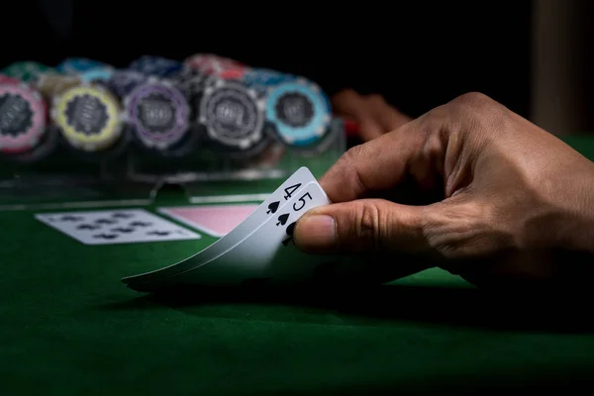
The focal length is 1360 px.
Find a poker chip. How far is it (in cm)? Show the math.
Location: (233, 115)
Edges: (210, 85), (254, 145)
Span in the image = √((254 - 210)² + (145 - 85)²) = 74 px
Real span ≈ 4.2 cm
Depth = focal length × real span / span in the image = 1360 × 4.2 / 74 = 77.2 cm
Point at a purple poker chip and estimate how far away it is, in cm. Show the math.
Location: (157, 114)
Edges: (139, 85), (176, 143)
Span in the image = √((176 - 139)² + (143 - 85)²) = 69 px
Real span ≈ 3.8 cm
Depth = focal length × real span / span in the image = 1360 × 3.8 / 69 = 74.9 cm
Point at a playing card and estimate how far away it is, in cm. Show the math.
Location: (253, 251)
Edges: (135, 289), (329, 202)
Span in the image = √((329 - 135)² + (289 - 202)²) = 213 px
Real span ≈ 7.2 cm
Depth = focal length × real span / span in the image = 1360 × 7.2 / 213 = 46.0 cm
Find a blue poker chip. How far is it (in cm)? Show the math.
Location: (298, 112)
Edges: (278, 84), (318, 141)
Span in the image = √((318 - 278)² + (141 - 84)²) = 70 px
Real span ≈ 4.1 cm
Depth = focal length × real span / span in the image = 1360 × 4.1 / 70 = 79.7 cm
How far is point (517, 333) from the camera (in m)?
0.435
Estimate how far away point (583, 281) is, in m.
0.444
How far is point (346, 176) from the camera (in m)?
0.470
